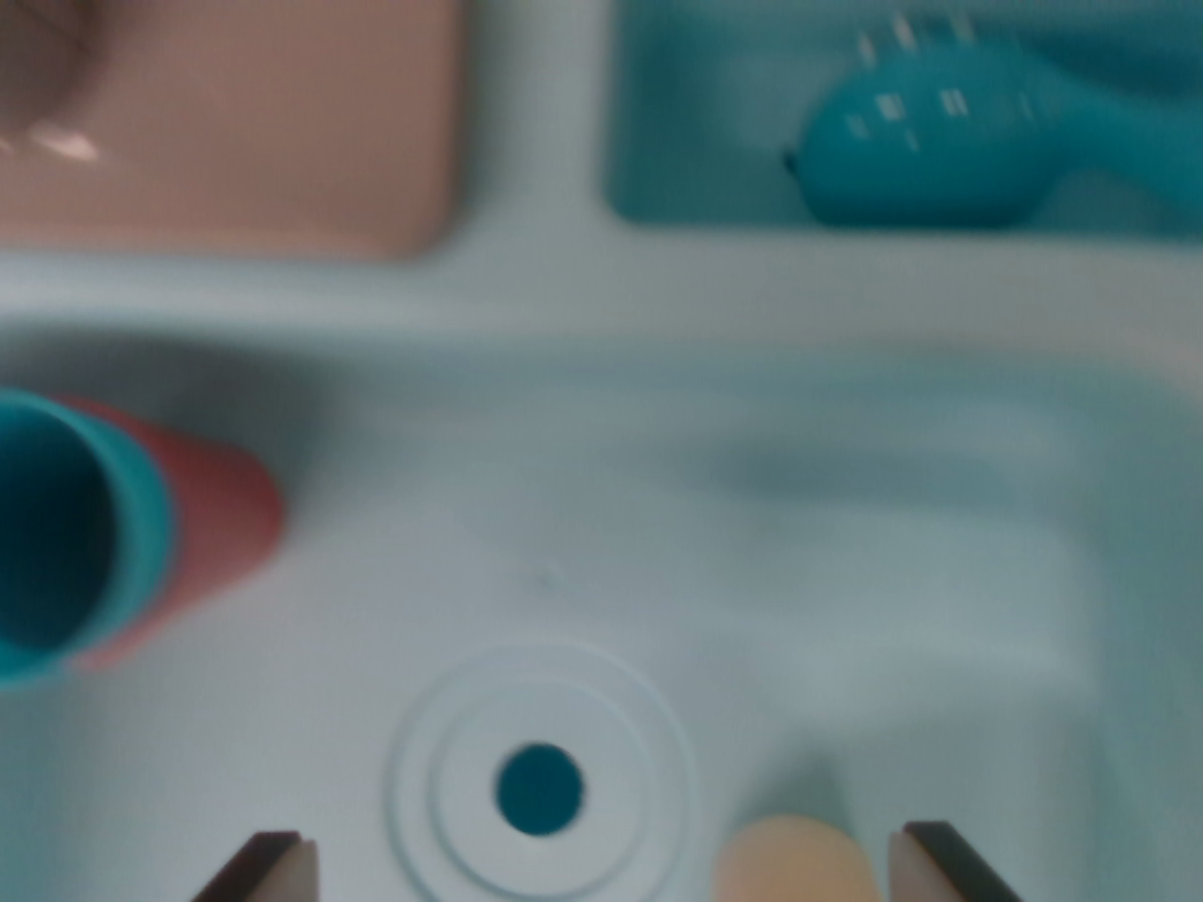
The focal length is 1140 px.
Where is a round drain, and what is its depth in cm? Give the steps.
Position in the image: (546, 775)
Endpoints: (391, 774), (690, 774)
Span in pixels = 690 − 391 = 299 px
Physical span ≈ 5.9 cm
Depth = focal length × physical span ÷ span in pixels = 1140 × 5.9 ÷ 299 = 22.5 cm
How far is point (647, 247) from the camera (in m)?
0.16
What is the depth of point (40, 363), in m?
0.19
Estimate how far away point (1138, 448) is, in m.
0.18
